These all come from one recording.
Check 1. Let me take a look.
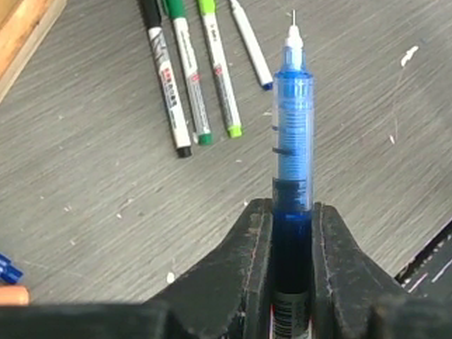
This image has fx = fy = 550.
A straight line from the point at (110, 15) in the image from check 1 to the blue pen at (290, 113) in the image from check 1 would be 32.5cm long.
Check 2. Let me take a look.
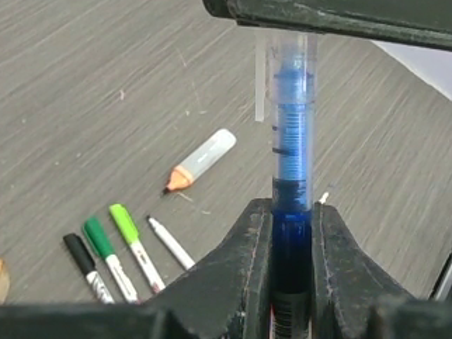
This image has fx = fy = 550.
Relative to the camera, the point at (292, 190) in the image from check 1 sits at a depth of 12.8cm.
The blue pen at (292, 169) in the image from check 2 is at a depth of 12.5cm.
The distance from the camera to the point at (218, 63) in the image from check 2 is 66.8cm.
